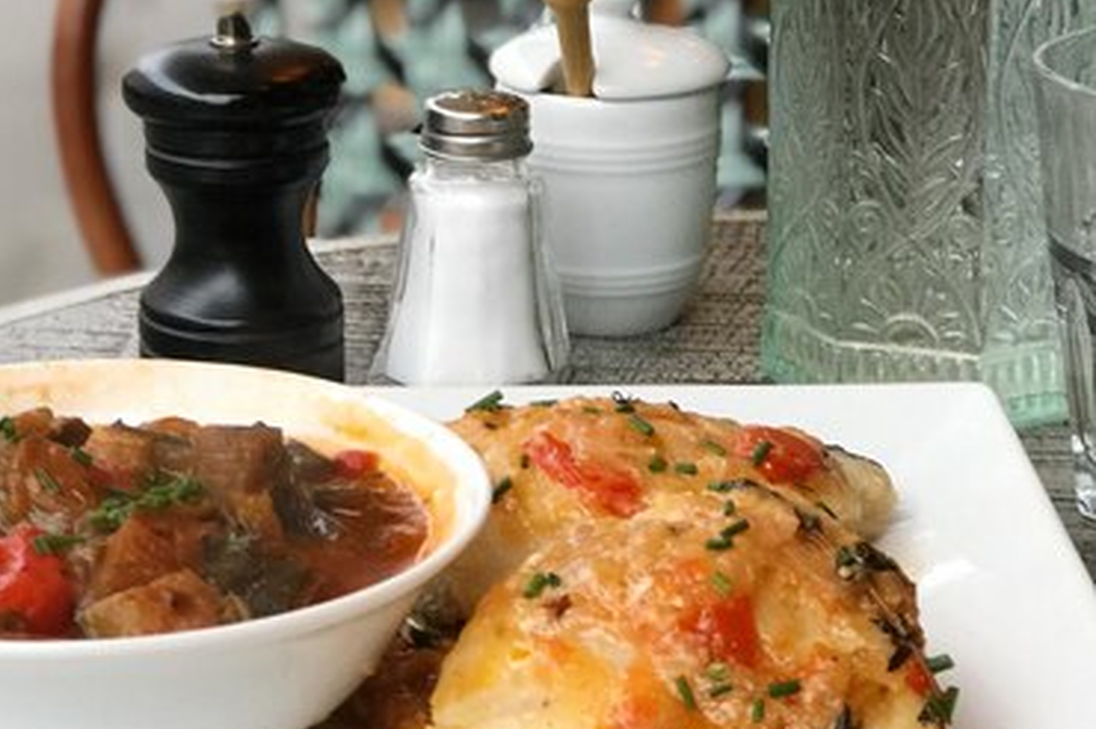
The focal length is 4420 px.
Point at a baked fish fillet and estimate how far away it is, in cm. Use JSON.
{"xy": [697, 688], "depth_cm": 96.9}
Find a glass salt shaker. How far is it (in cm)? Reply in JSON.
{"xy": [475, 256], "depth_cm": 121.6}
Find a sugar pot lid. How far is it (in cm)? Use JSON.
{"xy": [614, 51], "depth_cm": 127.7}
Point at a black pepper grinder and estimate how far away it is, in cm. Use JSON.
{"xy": [241, 200], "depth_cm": 120.2}
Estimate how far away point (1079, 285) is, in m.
1.154
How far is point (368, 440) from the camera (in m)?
1.076
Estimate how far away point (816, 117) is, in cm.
124.2
